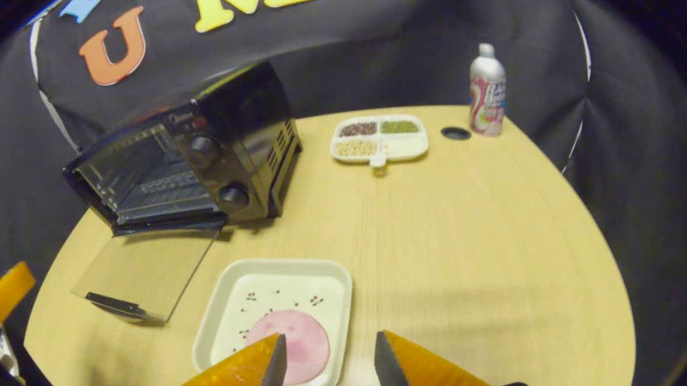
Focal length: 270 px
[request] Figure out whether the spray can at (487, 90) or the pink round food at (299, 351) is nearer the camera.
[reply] The pink round food
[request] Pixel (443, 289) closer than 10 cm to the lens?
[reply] No
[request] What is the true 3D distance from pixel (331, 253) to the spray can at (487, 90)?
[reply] Approx. 37.2 cm
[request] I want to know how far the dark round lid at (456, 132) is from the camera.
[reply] Approx. 42.5 cm
